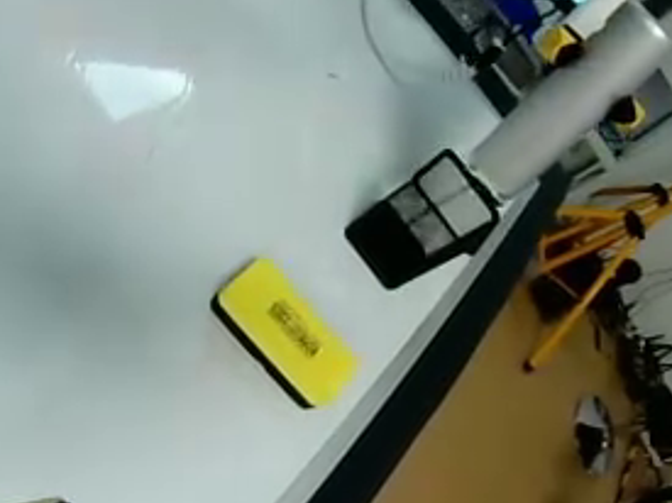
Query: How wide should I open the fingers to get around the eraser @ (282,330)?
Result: approx. 5 cm
